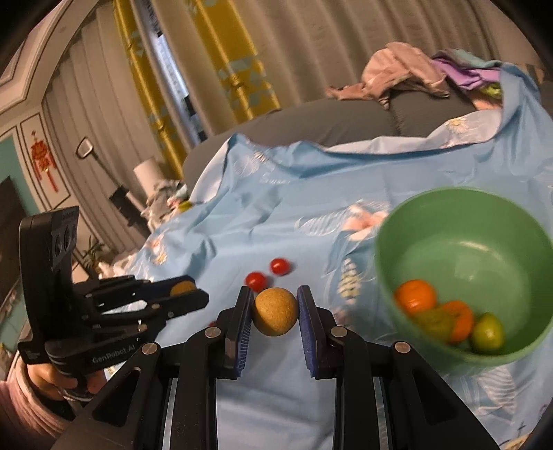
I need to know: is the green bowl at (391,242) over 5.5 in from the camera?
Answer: Yep.
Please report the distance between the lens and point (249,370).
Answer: 193 mm.
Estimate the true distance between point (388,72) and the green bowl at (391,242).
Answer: 517 mm.
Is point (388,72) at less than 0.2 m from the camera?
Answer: Nope.
